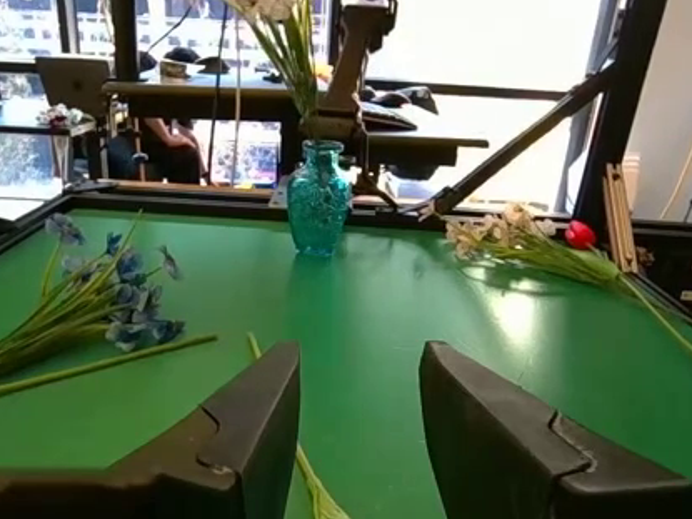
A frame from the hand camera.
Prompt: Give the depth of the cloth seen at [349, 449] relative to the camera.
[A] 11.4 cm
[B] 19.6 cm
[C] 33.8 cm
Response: C

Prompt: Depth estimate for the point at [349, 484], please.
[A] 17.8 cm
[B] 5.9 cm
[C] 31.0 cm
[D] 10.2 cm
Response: C

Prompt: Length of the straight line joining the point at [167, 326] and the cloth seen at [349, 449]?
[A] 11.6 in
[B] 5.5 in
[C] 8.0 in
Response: C

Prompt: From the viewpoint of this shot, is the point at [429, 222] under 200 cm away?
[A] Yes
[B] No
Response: A

